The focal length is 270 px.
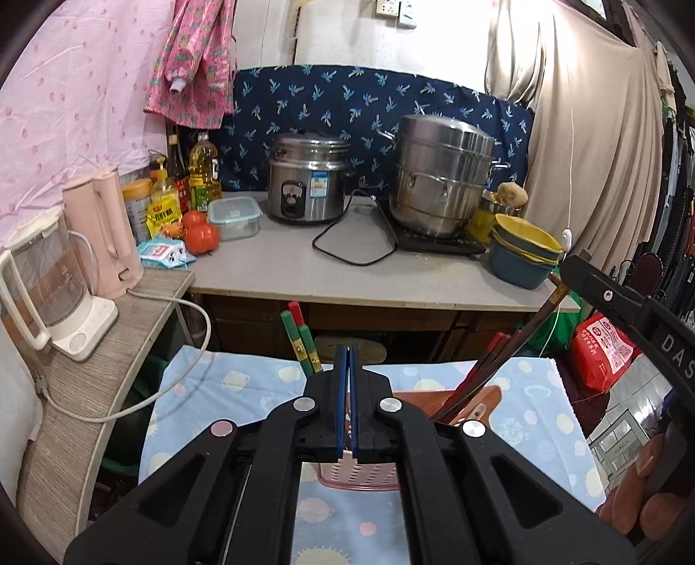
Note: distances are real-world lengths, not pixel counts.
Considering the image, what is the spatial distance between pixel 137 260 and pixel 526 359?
846 mm

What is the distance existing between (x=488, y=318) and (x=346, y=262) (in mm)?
489

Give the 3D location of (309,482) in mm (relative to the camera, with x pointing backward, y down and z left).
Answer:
(-259, 248, 47)

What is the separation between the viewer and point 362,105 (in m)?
0.801

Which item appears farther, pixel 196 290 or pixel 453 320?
pixel 453 320

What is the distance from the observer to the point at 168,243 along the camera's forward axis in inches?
21.36

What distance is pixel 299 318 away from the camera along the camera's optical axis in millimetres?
189

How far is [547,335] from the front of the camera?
74.7cm

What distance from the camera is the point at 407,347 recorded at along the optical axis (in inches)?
42.14

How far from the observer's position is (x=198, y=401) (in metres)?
0.327

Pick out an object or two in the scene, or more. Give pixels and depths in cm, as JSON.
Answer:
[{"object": "steel steamer pot", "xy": [439, 173], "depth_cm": 60.4}, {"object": "rice cooker", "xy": [308, 178], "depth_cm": 68.2}, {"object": "blue planet-print cloth", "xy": [243, 383], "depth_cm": 36.9}, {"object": "grey counter", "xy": [303, 270], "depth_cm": 59.1}, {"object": "pink perforated utensil holder", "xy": [360, 476], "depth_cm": 22.6}]

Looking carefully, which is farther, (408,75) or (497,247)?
(408,75)

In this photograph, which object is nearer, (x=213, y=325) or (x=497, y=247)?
(x=497, y=247)

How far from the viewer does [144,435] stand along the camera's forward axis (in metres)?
0.381

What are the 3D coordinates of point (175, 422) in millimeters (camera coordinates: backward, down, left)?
(-289, 204, 251)

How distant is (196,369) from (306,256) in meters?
0.369

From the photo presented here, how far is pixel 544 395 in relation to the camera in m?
0.375

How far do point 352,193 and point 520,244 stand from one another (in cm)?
69.2
